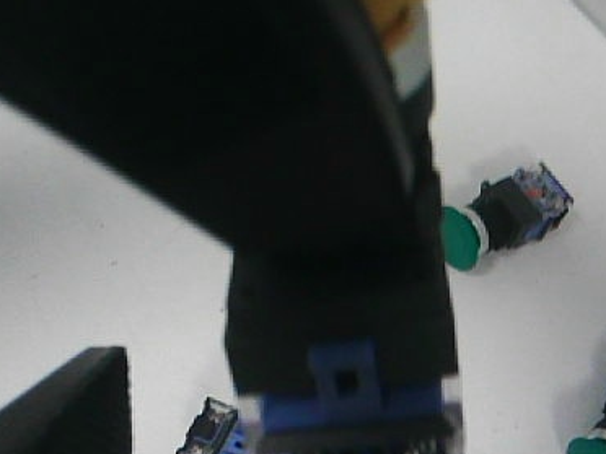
<question>Do you think the spot at (554, 197) or the spot at (101, 410) is closer to the camera?</question>
<answer>spot at (101, 410)</answer>
<question>How far away from the viewer does the spot at (518, 428) sit in centimeters? Just the number.</question>
<answer>41.4</answer>
<question>Please give distance of the spot at (132, 34) from the spot at (518, 428). Give it in centimeters. Just the number.</question>
<answer>39.1</answer>
<question>how about the spot at (194, 238), is it farther than 100 centimetres from the camera</question>
<answer>No.</answer>
<question>How far from the camera would you say the spot at (285, 85) is in centimeters? Just the number.</question>
<answer>7.6</answer>
